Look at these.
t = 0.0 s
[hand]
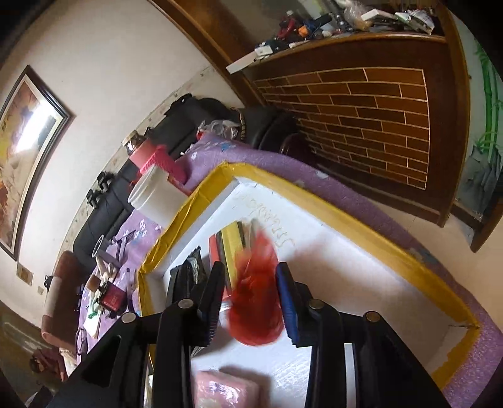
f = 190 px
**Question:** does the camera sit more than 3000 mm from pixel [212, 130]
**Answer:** no

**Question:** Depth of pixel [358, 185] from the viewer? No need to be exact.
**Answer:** 929 mm

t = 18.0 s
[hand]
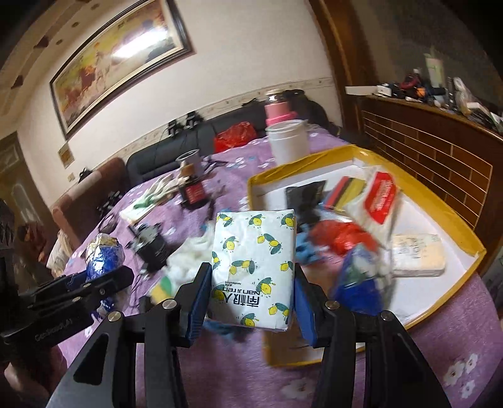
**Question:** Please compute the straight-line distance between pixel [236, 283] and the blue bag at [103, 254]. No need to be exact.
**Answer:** 134 mm

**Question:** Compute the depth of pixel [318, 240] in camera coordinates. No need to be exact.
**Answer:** 184 mm

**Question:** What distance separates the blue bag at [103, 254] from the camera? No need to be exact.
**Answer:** 141 mm

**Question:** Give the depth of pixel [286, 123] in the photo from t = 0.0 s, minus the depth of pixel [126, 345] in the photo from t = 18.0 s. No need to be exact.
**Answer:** 929 mm

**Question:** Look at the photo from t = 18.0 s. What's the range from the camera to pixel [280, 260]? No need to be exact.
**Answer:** 103 mm

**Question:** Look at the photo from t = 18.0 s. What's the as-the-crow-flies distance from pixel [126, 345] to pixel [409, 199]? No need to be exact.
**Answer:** 328 mm

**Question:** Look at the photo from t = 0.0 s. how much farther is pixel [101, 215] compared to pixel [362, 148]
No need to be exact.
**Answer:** 503 mm

